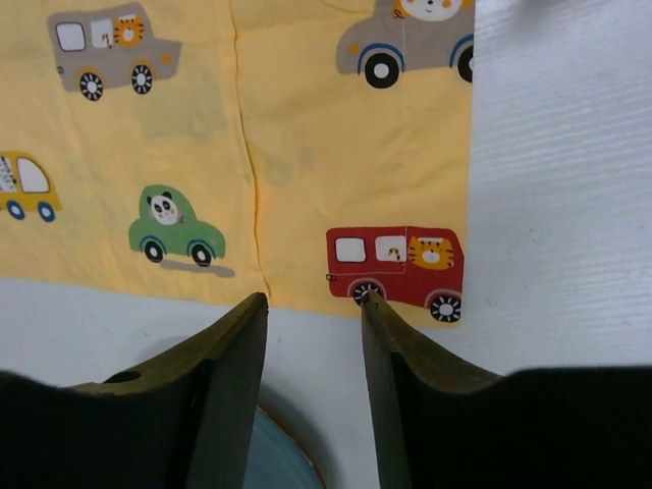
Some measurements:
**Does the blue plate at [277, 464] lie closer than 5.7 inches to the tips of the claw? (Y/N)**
N

